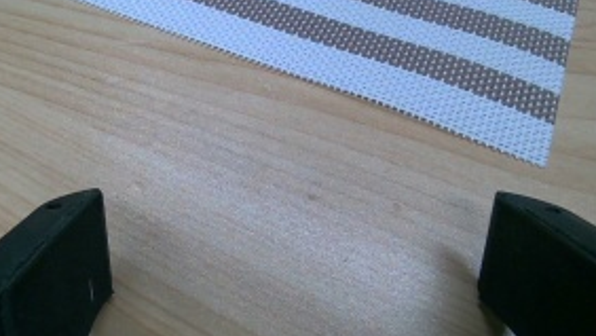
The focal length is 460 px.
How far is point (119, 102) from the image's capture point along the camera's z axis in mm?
124

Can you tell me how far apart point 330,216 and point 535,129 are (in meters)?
0.062

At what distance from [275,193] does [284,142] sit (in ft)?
0.049

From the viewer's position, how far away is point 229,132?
0.122 metres

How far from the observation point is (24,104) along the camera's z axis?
0.396ft

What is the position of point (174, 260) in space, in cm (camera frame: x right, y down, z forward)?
(-2.9, 2.1, 10.3)

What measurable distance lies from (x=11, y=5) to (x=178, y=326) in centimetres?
11.6

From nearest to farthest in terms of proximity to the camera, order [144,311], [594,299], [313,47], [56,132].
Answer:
[594,299] < [144,311] < [56,132] < [313,47]

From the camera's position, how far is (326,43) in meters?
0.139

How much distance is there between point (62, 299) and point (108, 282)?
2.9 cm

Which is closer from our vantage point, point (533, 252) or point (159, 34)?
point (533, 252)

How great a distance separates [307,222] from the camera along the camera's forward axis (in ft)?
0.362

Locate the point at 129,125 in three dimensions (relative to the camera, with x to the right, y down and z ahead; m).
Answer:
(-0.045, -0.011, 0.120)

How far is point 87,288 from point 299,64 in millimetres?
85

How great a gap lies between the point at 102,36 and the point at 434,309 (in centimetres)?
11.8

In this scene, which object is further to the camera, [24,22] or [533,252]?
[24,22]

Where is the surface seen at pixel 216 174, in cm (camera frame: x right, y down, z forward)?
(-2.1, 0.2, 11.5)

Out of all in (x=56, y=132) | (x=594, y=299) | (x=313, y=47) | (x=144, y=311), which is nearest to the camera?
(x=594, y=299)

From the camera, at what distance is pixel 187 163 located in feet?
0.380

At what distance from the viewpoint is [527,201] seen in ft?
0.286

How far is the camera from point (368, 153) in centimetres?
12.1

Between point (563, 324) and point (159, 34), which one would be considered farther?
point (159, 34)

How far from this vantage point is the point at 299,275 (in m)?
0.104
